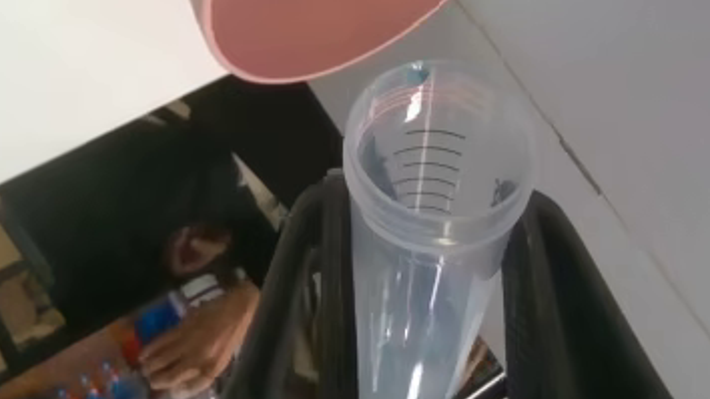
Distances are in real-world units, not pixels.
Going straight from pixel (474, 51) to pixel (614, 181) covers 0.139 metres.
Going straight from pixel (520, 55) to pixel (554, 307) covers 0.363 metres.
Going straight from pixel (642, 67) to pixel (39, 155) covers 0.332 metres.
